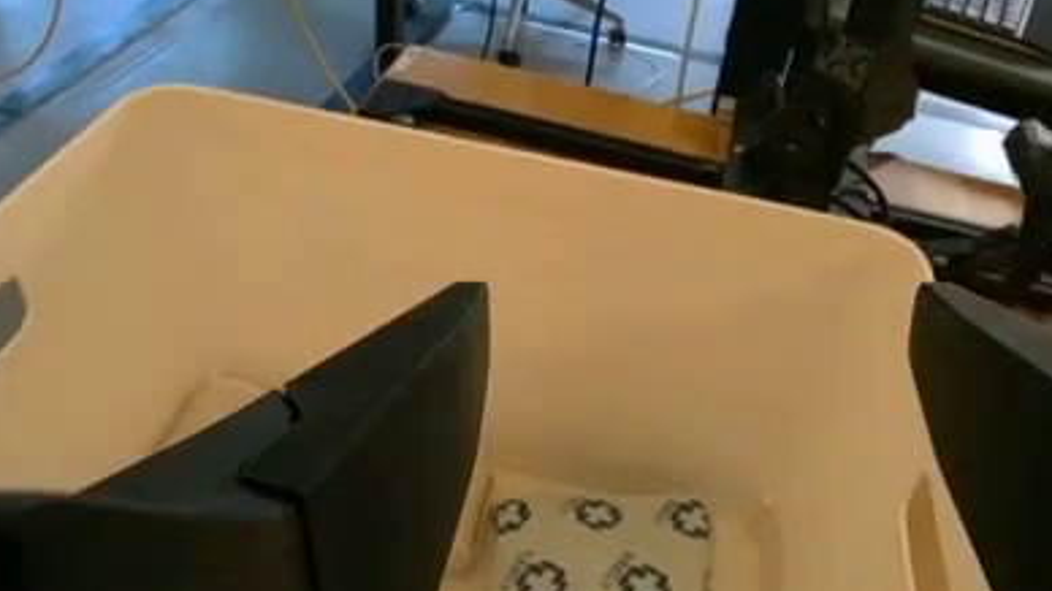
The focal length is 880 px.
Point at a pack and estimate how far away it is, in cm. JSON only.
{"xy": [600, 557], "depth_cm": 44.4}
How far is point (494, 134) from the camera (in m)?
0.80
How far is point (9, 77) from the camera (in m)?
2.15
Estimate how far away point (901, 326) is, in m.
0.38
